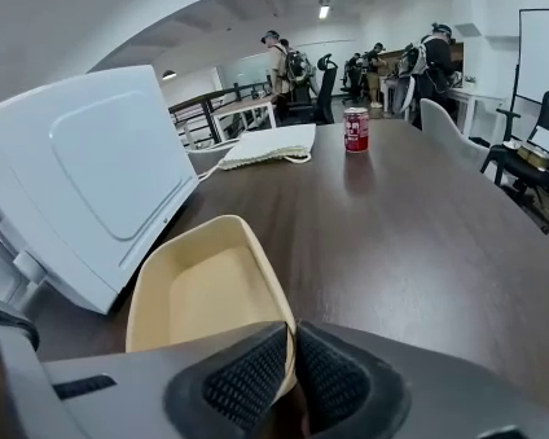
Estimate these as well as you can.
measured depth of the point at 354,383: 5.7 centimeters
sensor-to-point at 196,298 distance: 17.1 centimeters
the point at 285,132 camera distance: 55.5 centimeters
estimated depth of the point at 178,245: 18.8 centimeters
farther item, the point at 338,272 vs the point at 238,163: The point at 238,163
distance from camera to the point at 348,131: 37.2 centimeters
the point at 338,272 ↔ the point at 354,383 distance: 12.8 centimeters
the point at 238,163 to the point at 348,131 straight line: 25.7 centimeters
